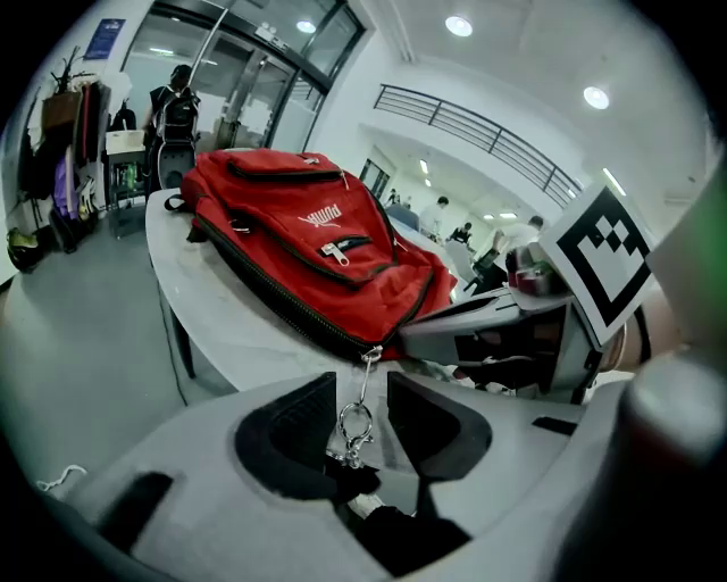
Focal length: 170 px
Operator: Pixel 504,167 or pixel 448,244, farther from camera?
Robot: pixel 504,167
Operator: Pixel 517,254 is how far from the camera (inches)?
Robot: 4.1
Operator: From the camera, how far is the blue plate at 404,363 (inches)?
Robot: Not visible
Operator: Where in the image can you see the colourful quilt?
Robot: Not in view
